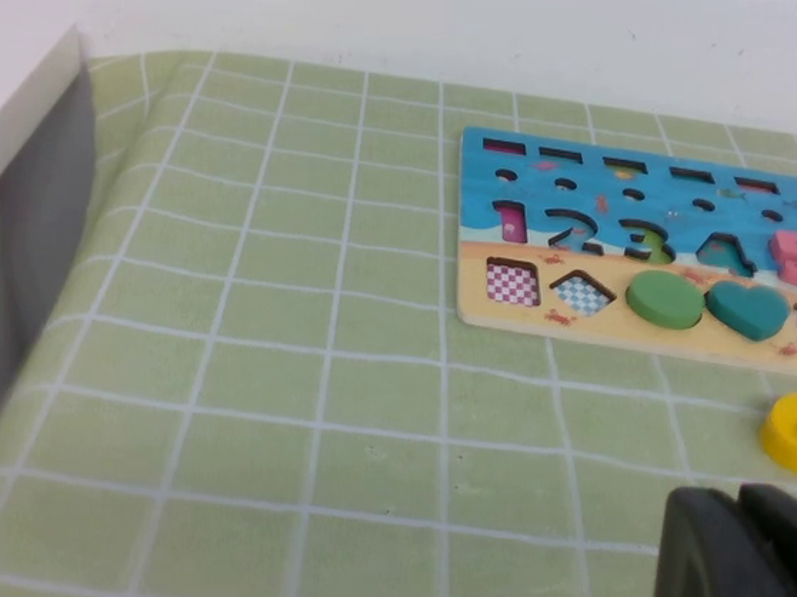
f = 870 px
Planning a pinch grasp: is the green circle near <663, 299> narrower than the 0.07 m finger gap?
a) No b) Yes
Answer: b)
